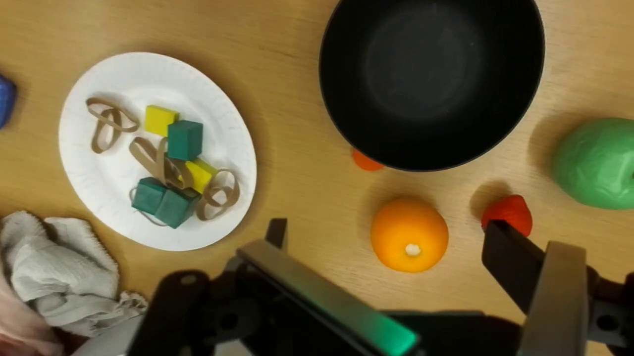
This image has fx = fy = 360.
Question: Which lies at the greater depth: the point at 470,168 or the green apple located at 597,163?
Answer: the point at 470,168

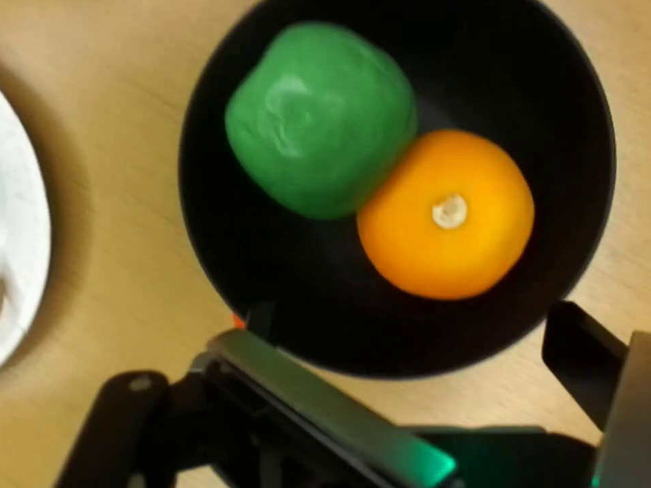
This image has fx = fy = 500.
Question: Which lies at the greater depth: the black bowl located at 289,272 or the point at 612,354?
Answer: the black bowl located at 289,272

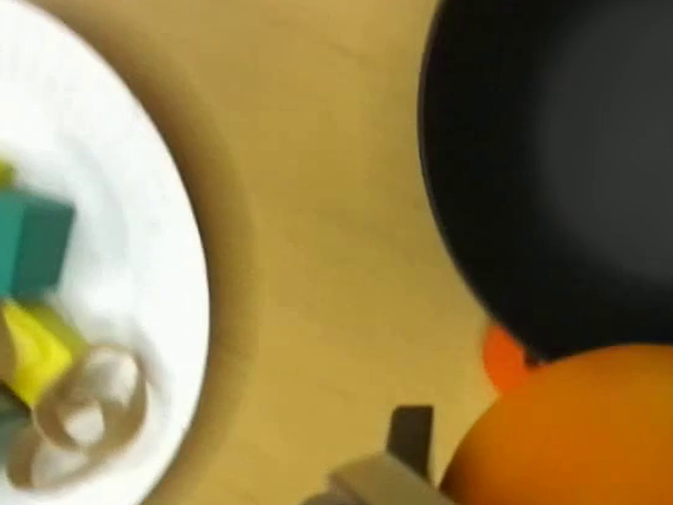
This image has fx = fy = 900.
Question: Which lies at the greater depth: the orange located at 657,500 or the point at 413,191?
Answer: the point at 413,191

